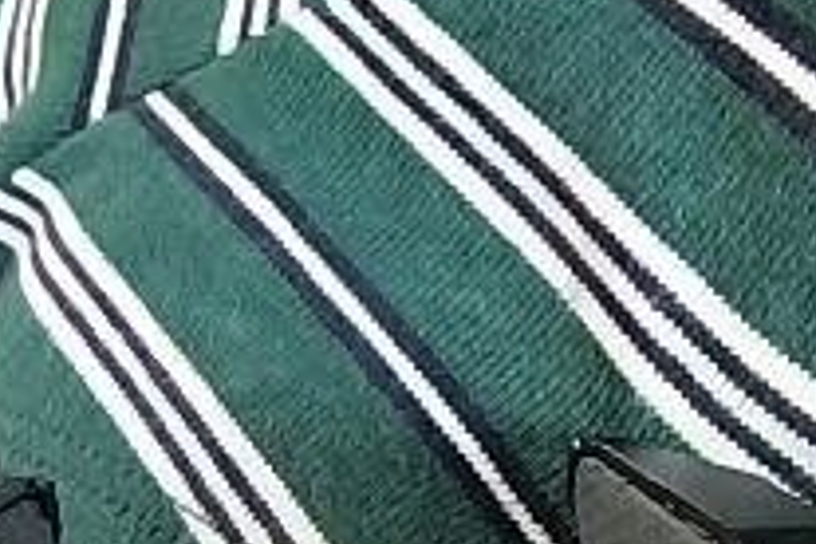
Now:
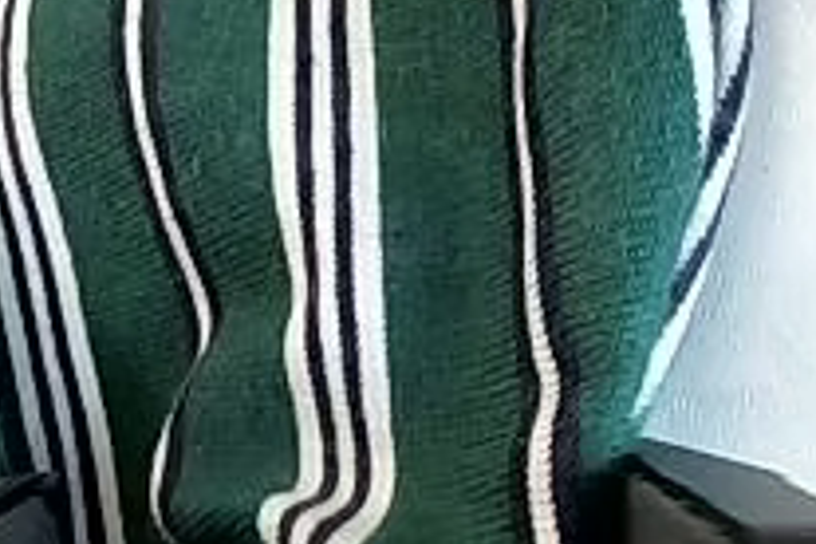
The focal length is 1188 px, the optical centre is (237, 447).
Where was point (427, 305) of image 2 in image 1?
moved
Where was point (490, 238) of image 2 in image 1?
moved
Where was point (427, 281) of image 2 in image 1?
moved
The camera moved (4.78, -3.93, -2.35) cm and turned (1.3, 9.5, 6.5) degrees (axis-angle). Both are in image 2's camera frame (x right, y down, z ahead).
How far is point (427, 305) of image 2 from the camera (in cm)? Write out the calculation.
In image 1: it moved, so can't triangulate
Estimated depth ≈ 10.0 cm
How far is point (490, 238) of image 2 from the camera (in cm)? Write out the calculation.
In image 1: it moved, so can't triangulate
Estimated depth ≈ 9.9 cm
